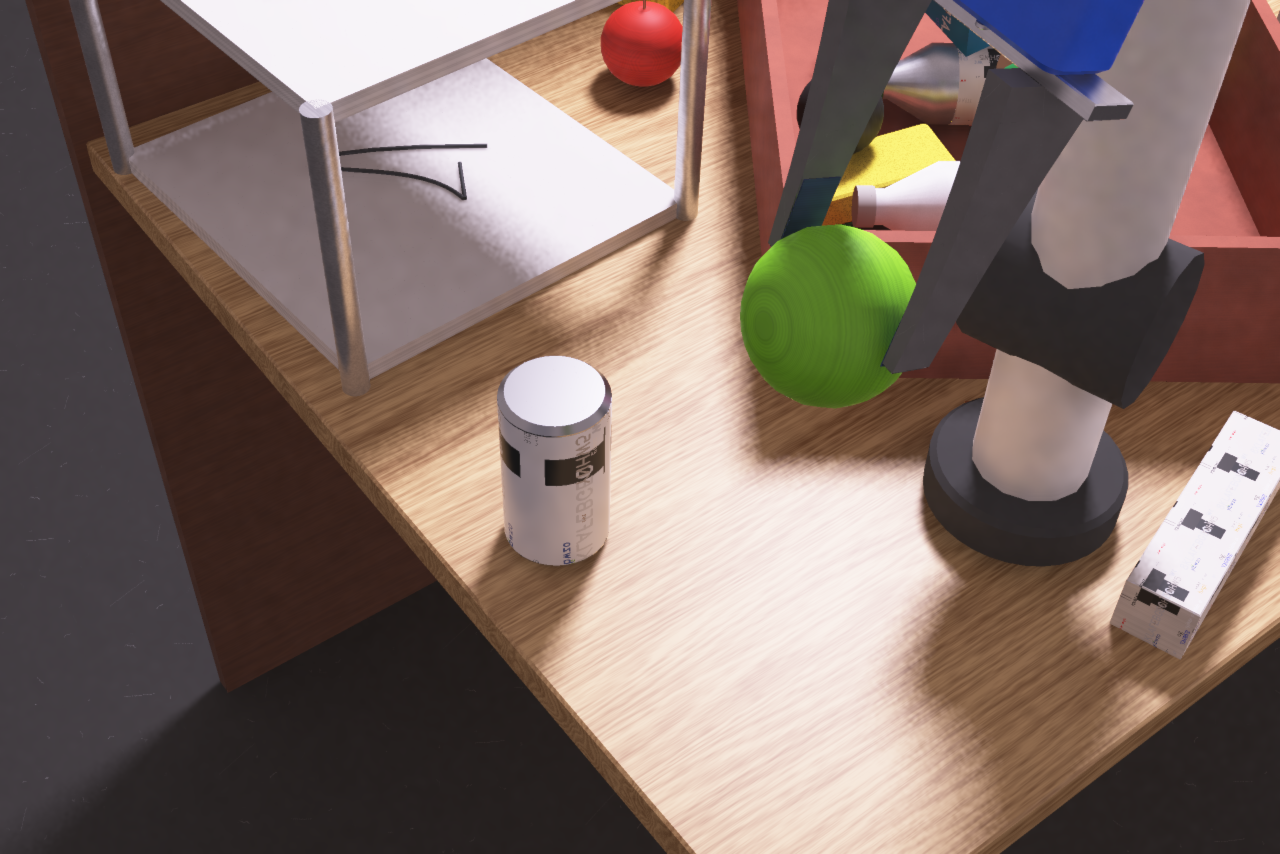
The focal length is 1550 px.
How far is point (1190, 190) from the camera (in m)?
1.237
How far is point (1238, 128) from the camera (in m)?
1.242
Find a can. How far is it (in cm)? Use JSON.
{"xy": [555, 459], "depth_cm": 88.0}
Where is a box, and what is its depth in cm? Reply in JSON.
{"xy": [1201, 537], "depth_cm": 92.6}
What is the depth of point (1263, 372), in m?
1.078
